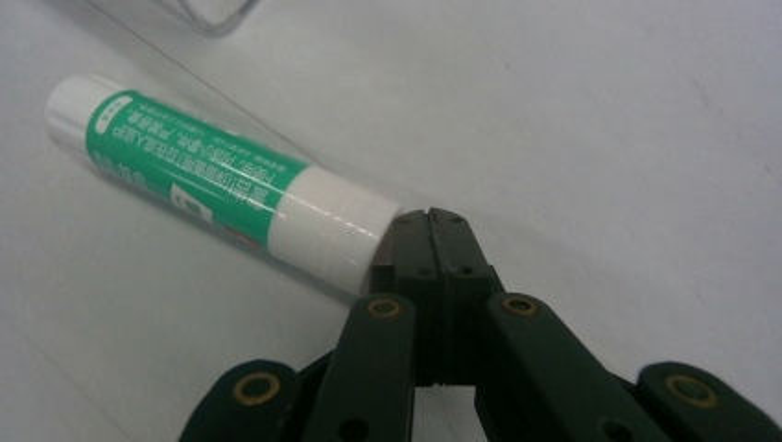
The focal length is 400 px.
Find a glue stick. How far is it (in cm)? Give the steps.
Pixel: (281, 203)
Edge pixels: (195, 216), (234, 134)
Apparent span = √((234 − 195)² + (216 − 134)²) = 91 px
Physical span ≈ 2.6 cm
Distance = focal length × physical span / apparent span = 400 × 2.6 / 91 = 11.4 cm
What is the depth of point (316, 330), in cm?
11.3
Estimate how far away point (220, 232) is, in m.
0.120
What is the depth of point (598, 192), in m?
0.117
